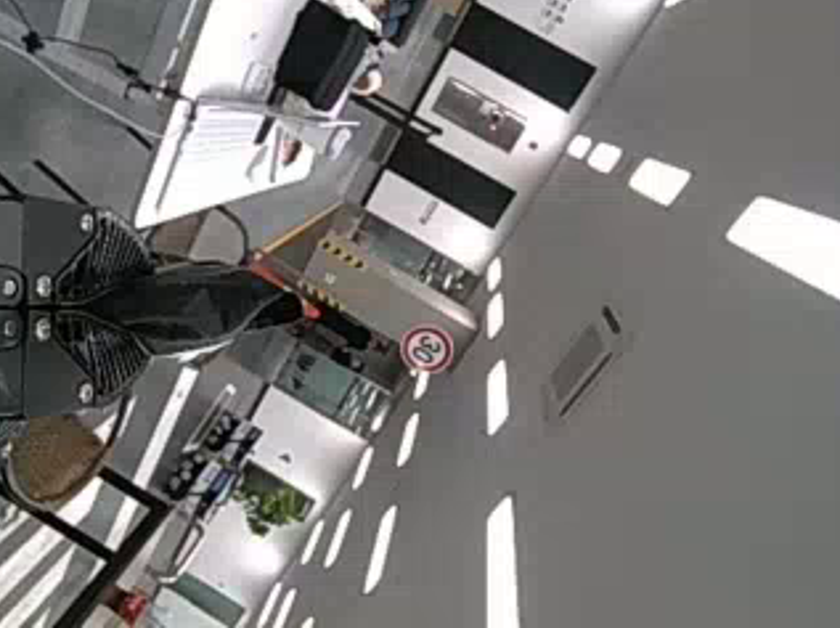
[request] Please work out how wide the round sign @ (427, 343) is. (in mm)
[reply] Approx. 460 millimeters
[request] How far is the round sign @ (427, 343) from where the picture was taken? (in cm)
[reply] Approx. 527.6 centimeters
